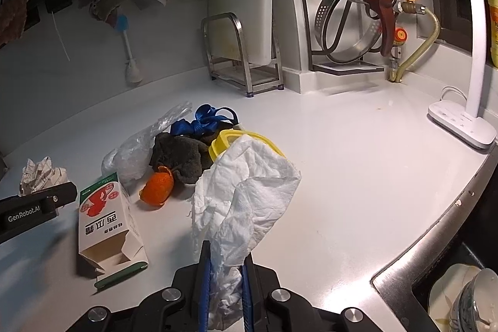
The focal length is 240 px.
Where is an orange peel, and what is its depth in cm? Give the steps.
Pixel: (158, 189)
Opposite edges: (147, 204), (171, 170)
Span in pixels = sqrt((171 - 147)**2 + (204 - 170)**2) = 42 px
Actual span ~ 4.0 cm
Distance from the camera = focal length * actual span / span in pixels = 240 * 4.0 / 42 = 22.9 cm
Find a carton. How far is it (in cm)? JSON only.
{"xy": [106, 225], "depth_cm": 18.2}
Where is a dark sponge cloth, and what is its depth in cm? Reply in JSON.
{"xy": [181, 156], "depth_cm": 22.8}
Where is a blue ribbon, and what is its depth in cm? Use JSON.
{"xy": [204, 119], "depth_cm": 25.2}
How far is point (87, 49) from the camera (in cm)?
41.9
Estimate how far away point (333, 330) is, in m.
0.06
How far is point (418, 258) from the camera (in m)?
0.13
